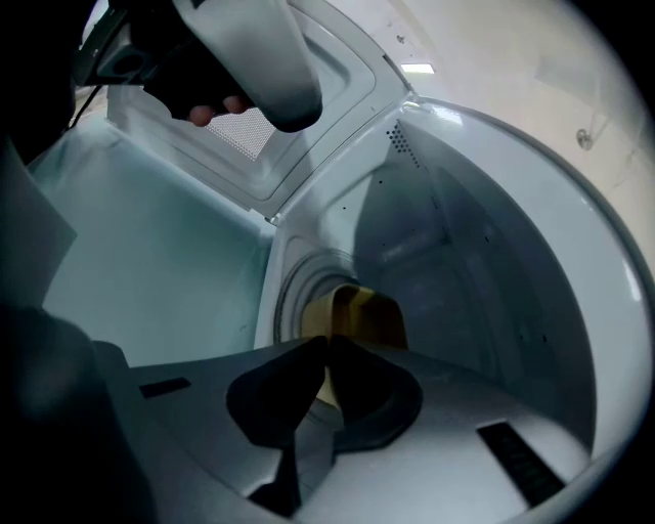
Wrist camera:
Is the camera more than 10 inches away from the round turntable near (289, 298)? Reply YES or NO. NO.
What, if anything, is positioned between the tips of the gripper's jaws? A yellowish, cup-like object is at the tips of the jaws.
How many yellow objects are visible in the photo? There is one yellow object visible.
Depth of pixel (242, 130) from the viewer in inches? Maybe 5.2 inches.
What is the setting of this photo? Inside an open microwave oven
